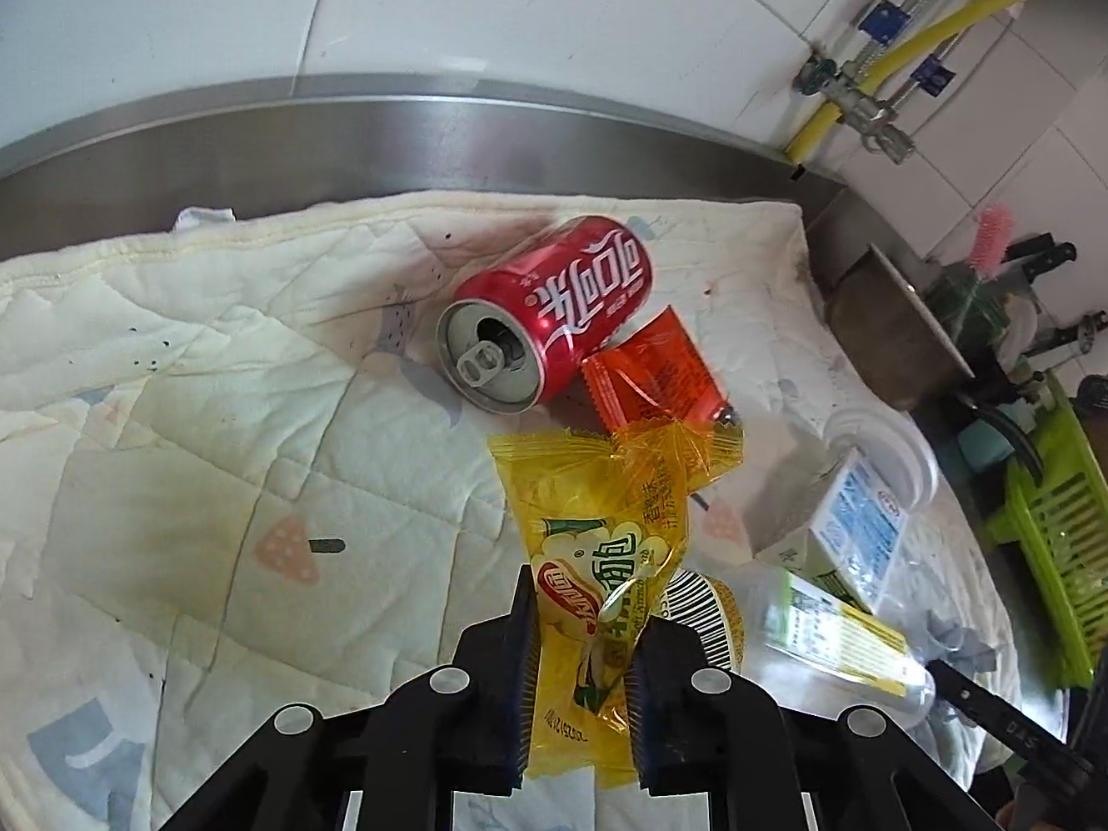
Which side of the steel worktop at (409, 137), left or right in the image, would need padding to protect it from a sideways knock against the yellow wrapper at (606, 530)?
right

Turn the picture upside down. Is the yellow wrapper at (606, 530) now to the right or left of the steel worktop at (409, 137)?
left

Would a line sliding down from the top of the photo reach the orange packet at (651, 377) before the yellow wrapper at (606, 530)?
yes

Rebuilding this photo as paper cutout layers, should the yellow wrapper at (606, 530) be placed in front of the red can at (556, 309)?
yes

